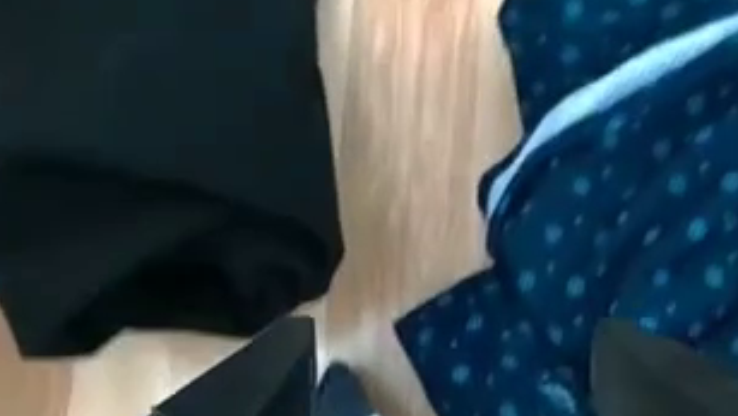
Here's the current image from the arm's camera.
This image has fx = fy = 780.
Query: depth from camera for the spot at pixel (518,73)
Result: 24.9 centimetres.
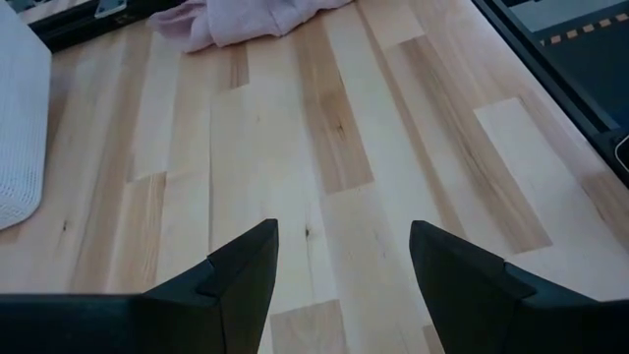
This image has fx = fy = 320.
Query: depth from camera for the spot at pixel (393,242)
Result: 21.3 centimetres.
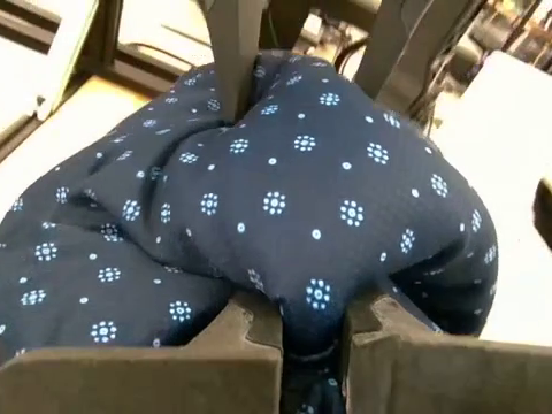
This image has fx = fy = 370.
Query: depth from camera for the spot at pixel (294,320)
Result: 7.4 centimetres.
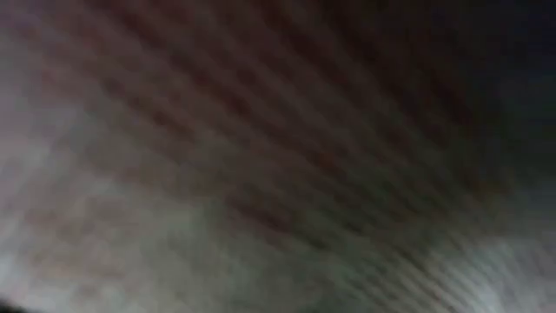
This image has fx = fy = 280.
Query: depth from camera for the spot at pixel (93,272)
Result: 3.8 centimetres.
